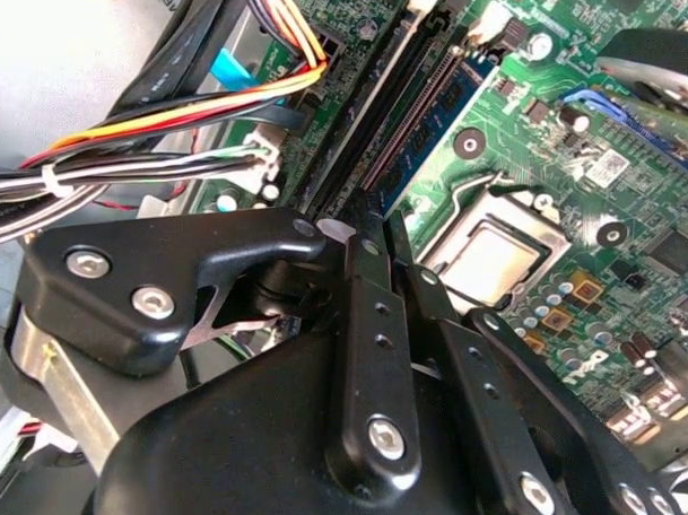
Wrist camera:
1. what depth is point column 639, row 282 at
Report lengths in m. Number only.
0.188
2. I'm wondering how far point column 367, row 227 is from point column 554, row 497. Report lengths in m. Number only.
0.092
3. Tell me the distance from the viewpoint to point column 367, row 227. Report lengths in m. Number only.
0.144
